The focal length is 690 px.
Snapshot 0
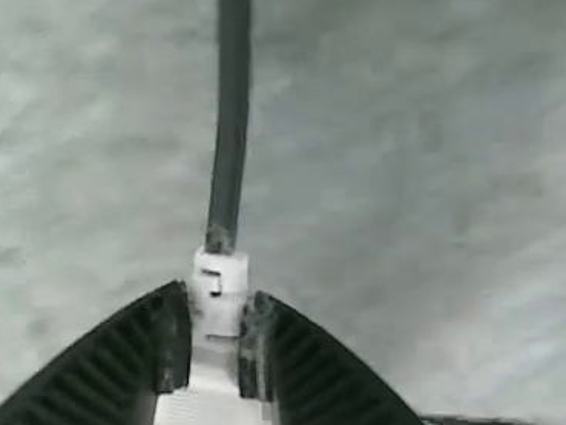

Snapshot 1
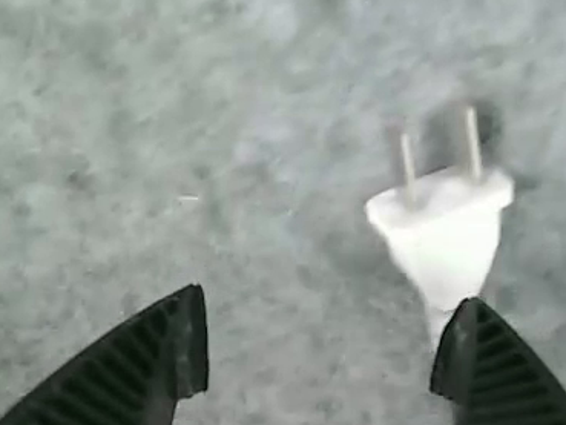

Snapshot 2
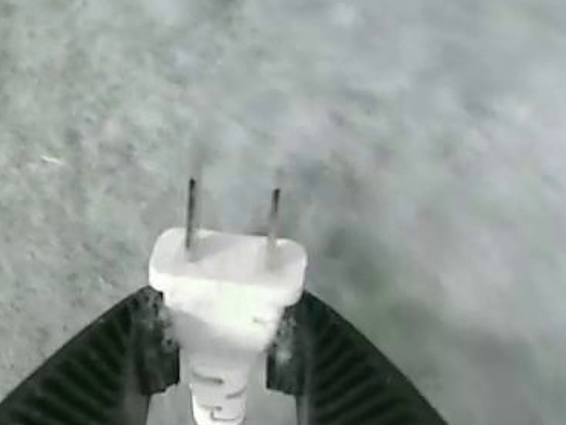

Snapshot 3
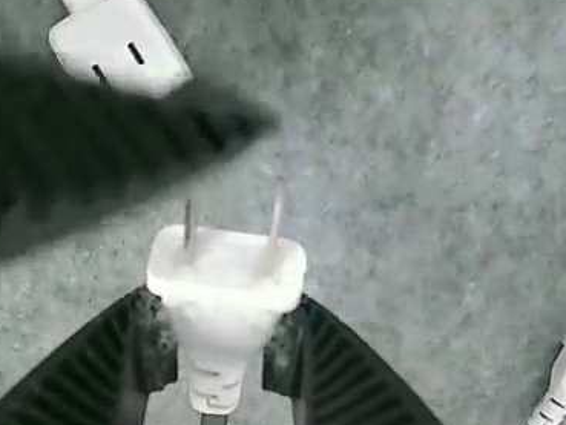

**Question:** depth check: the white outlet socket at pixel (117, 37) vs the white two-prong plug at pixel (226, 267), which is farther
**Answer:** The more distant is the white outlet socket.

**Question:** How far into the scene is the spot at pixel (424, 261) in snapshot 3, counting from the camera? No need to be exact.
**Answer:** The depth is 0.26 m.

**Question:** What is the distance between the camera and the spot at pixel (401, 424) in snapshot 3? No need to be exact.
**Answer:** 0.10 m from the camera.

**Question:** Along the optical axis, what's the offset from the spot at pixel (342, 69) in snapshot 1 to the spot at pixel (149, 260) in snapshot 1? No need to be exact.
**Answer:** Something like 0.03 m.

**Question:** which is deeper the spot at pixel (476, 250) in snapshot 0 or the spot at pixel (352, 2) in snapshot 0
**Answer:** The spot at pixel (476, 250) in snapshot 0, it's more distant.

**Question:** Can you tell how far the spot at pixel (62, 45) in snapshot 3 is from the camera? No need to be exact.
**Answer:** Approximately 0.21 m.

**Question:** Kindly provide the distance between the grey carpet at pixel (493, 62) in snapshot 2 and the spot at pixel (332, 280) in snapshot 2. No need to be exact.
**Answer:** roughly 0.05 m

